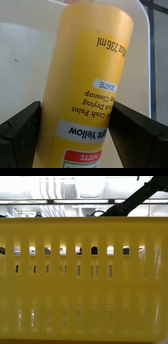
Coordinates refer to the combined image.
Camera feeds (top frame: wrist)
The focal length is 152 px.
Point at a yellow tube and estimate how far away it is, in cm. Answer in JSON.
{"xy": [88, 84], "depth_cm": 7.9}
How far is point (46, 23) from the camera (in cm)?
18.1
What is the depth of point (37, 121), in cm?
9.1
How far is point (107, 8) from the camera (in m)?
0.08
